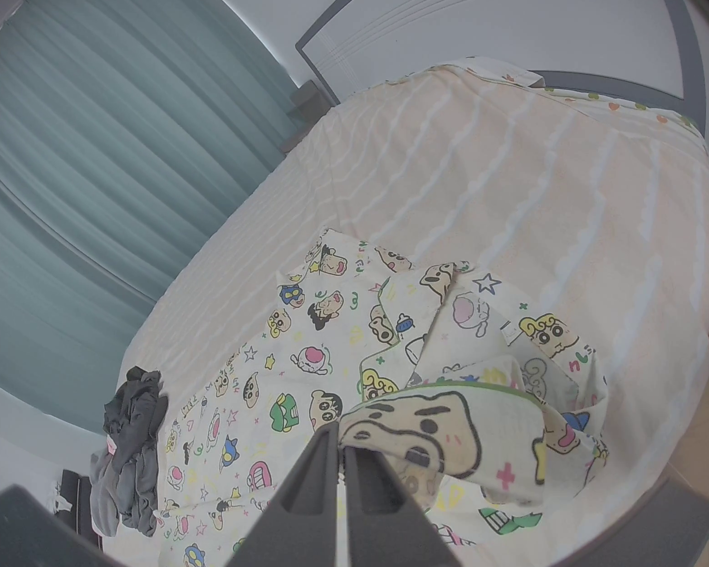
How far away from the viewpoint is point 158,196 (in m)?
1.082

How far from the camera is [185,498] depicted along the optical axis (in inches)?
8.71

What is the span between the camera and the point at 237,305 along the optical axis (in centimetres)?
47.1

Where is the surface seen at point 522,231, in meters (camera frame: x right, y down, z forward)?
(0.185, -0.059, 0.228)

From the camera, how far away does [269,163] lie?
4.644 ft

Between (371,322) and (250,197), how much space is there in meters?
1.072

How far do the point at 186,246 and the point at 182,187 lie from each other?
0.376 metres

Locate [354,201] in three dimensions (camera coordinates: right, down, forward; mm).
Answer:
(2, -156, 439)

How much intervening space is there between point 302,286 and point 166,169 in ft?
4.578

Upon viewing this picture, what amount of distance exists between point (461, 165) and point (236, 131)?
146.0cm

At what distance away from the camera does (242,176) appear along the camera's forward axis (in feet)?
4.398

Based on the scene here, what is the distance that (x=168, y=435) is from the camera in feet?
1.110

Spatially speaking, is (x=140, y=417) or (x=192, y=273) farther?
(x=192, y=273)

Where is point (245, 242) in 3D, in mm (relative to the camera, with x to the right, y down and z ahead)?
(-339, -131, 689)

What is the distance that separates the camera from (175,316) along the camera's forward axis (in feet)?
2.372

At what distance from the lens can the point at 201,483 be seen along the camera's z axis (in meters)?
0.234

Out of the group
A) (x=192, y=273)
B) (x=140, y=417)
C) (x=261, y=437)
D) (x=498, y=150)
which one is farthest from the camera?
(x=192, y=273)

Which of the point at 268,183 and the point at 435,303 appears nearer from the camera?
the point at 435,303

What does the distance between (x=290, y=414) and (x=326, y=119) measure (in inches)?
32.59

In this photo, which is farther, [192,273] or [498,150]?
[192,273]

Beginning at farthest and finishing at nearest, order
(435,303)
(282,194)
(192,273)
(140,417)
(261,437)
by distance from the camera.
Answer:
(192,273) > (282,194) > (140,417) > (261,437) > (435,303)

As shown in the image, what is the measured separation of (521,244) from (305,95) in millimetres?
1542

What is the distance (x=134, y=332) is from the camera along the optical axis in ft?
4.007
